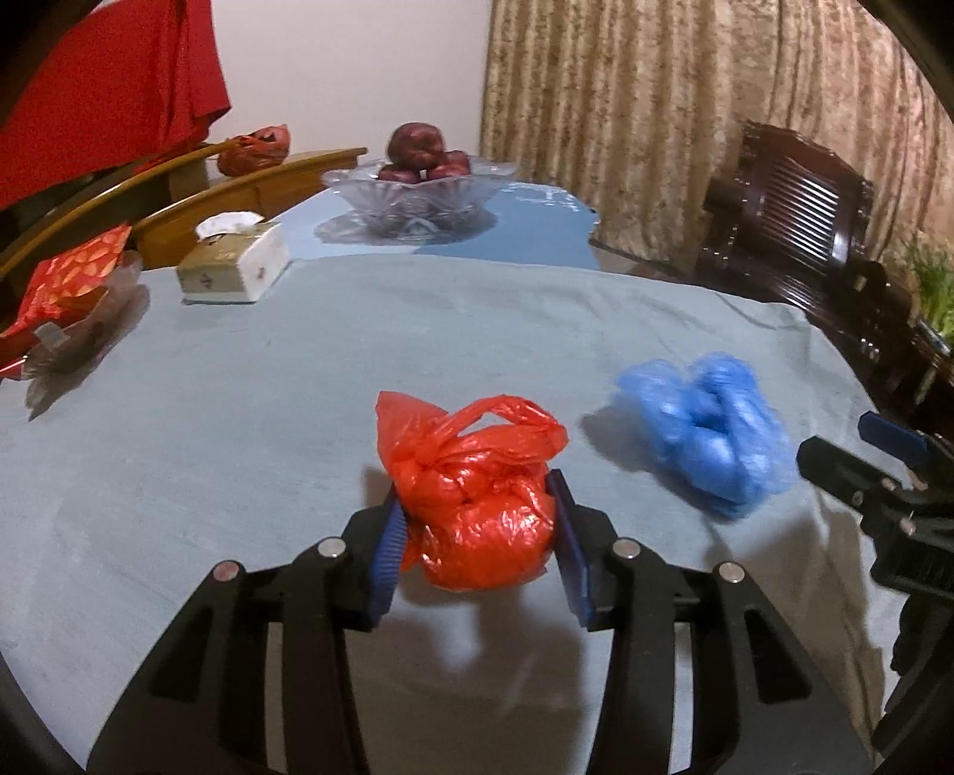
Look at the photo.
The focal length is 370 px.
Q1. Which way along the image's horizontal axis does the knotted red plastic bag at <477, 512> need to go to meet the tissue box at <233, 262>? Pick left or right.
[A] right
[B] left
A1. B

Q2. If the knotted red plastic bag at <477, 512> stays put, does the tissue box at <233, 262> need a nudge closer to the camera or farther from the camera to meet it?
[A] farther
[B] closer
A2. B

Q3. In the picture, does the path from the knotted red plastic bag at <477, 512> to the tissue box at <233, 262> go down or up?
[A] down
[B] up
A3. B

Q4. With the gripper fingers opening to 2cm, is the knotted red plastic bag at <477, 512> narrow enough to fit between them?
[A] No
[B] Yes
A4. A

